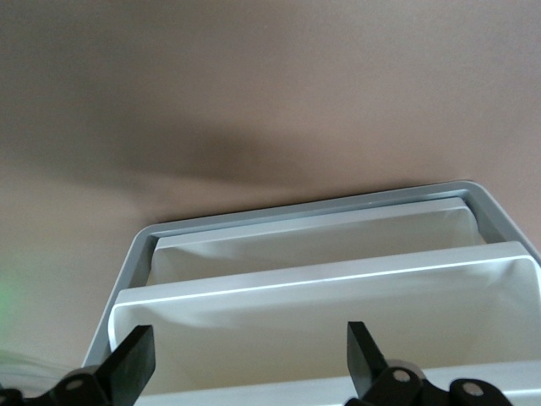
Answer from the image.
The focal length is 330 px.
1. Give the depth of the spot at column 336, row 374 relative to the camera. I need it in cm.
Around 23.4 centimeters
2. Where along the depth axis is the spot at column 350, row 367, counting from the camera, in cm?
Around 14.2 centimeters
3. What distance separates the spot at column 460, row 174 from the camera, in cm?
Around 25.3 centimeters
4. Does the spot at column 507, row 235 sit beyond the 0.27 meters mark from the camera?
No
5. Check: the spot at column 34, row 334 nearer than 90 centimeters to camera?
Yes
